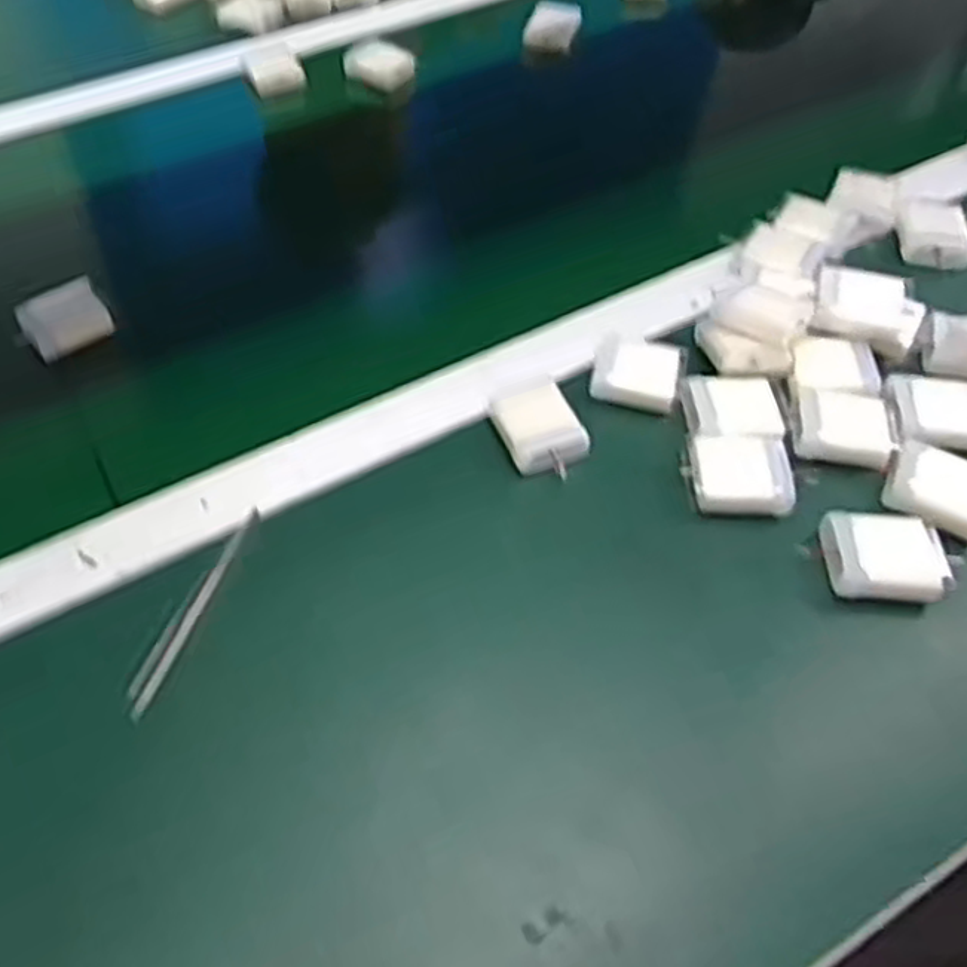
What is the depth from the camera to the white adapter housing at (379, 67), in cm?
81.5
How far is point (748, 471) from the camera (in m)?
0.49
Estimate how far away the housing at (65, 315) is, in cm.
60.3
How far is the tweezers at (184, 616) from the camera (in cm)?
46.3
